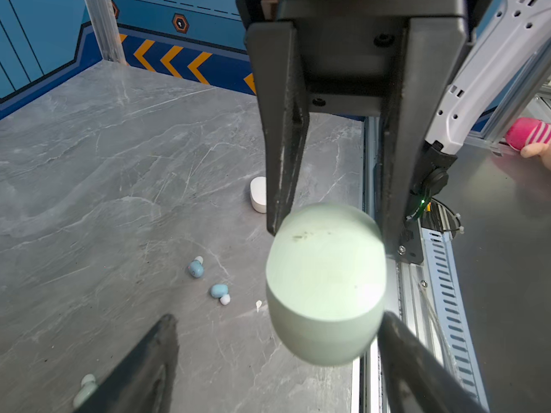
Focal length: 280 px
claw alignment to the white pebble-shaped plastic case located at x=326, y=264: Right: 2 centimeters and up: 2 centimeters
